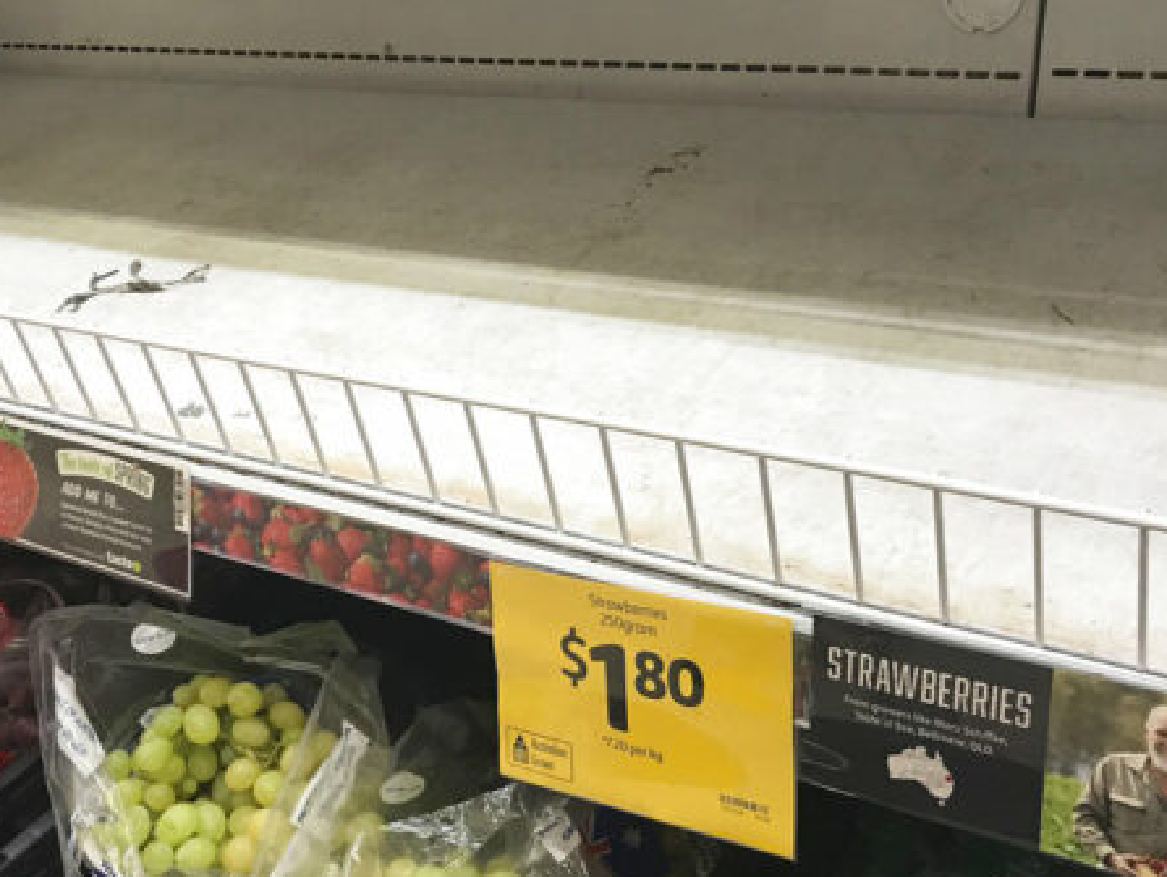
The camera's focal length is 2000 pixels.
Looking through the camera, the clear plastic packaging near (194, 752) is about 44.0 in away.
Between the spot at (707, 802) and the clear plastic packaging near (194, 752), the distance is 16.5 in.
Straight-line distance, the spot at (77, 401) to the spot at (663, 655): 13.2 in.
